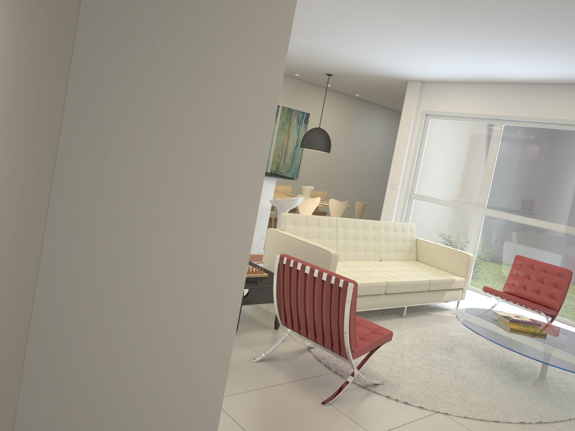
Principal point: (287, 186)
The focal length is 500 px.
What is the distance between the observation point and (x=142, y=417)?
1879mm

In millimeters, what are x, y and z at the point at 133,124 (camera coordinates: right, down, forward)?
(-516, -205, 1663)

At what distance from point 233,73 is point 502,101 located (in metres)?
6.65

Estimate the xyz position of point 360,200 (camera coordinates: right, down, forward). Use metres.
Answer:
(1.90, 0.37, 12.86)

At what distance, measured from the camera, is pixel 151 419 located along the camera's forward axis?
1.90 m

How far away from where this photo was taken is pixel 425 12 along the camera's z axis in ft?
16.4

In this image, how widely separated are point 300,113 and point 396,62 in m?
3.81

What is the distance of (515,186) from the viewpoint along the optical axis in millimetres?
7301

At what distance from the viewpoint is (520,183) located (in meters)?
7.25

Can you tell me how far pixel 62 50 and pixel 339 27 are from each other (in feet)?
16.4

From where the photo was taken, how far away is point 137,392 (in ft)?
6.05

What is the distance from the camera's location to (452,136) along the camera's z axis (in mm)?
8158

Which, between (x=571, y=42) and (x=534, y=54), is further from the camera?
(x=534, y=54)

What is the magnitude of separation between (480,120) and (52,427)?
294 inches

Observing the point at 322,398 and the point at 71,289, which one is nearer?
the point at 71,289

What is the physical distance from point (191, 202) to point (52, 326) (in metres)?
0.61

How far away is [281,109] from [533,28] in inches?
249

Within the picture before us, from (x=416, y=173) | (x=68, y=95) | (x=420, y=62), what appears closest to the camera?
(x=68, y=95)

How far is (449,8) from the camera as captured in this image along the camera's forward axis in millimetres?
4764

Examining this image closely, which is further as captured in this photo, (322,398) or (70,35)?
(322,398)

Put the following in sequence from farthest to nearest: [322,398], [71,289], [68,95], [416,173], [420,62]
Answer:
[416,173] > [420,62] > [322,398] > [71,289] > [68,95]

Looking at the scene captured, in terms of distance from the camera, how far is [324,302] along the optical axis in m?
3.35

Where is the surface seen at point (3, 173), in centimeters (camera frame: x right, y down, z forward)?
(-116, -5, 203)
